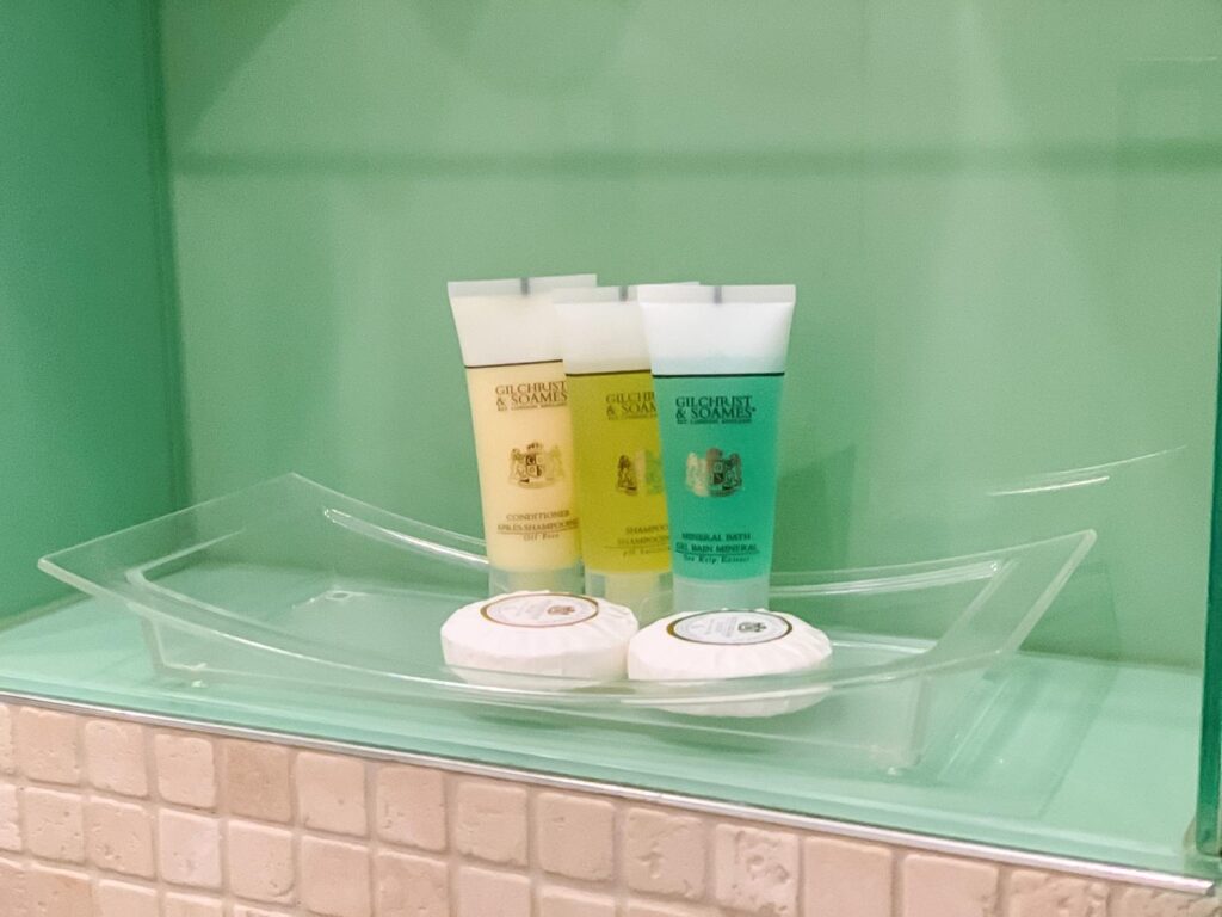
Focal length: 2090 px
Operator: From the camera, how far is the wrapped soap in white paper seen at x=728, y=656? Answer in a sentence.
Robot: The picture puts the wrapped soap in white paper seen at x=728, y=656 at a depth of 507mm.
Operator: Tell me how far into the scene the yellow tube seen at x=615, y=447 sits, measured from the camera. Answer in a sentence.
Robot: The depth of the yellow tube seen at x=615, y=447 is 560mm.
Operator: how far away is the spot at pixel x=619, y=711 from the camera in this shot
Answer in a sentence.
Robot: The spot at pixel x=619, y=711 is at a depth of 511mm.
